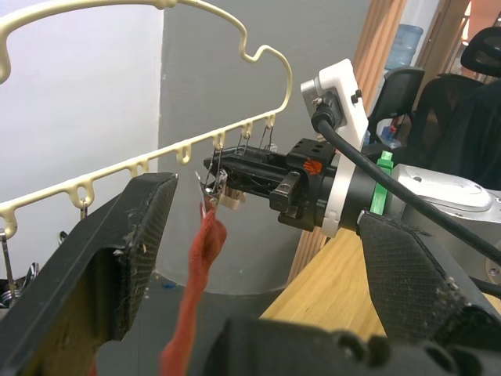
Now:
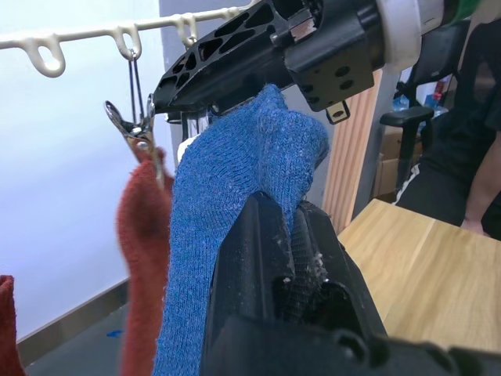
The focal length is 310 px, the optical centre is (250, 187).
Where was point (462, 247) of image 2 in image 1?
hidden
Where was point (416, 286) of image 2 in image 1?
hidden
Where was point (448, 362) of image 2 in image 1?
on the gripper
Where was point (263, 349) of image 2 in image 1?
on the gripper
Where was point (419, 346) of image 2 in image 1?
on the gripper
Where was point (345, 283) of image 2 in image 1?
on the gripper
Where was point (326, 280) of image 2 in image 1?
on the gripper
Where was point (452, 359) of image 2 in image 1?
on the gripper
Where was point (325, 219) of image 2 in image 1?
on the gripper
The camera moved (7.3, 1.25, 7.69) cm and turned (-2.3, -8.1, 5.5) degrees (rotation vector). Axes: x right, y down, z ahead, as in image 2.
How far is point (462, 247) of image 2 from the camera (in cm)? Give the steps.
In image 1: hidden, so can't triangulate
Depth ≈ 45.8 cm
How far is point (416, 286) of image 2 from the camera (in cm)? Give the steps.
In image 1: hidden, so can't triangulate
Depth ≈ 40.5 cm
